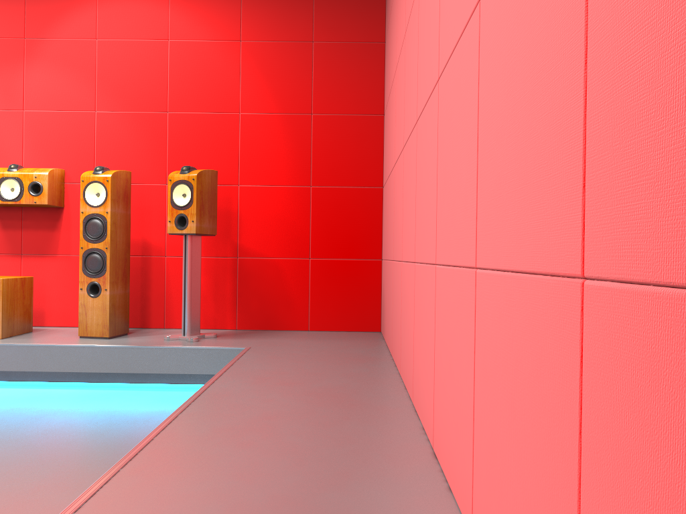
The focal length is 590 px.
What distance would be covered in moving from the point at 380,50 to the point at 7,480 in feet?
10.9

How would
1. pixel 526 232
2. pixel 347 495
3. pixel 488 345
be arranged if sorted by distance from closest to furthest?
pixel 526 232 < pixel 488 345 < pixel 347 495

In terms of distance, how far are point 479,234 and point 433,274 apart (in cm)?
58

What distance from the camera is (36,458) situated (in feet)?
7.25

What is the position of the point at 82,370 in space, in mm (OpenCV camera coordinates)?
(-1459, 635, 3323)

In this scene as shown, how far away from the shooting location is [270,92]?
4.10 metres

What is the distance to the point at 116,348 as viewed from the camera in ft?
10.9

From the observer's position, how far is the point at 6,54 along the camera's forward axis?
13.5 ft

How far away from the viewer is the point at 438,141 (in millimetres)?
1585

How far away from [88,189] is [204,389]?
1.90m

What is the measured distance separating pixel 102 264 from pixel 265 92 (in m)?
1.58

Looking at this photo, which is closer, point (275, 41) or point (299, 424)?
point (299, 424)

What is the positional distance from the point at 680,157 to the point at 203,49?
411cm

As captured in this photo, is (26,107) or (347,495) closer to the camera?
(347,495)

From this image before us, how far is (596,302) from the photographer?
565 mm

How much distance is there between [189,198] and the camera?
3.55m

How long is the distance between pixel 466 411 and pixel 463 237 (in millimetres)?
347

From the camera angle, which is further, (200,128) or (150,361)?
(200,128)

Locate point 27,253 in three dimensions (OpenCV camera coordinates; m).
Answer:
(-2.19, -0.03, 4.12)

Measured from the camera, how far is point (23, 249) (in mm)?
4119

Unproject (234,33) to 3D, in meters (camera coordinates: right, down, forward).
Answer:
(-0.75, -1.54, 4.10)

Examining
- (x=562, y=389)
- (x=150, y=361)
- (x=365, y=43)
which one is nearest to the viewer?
(x=562, y=389)

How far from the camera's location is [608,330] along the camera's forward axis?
54 centimetres
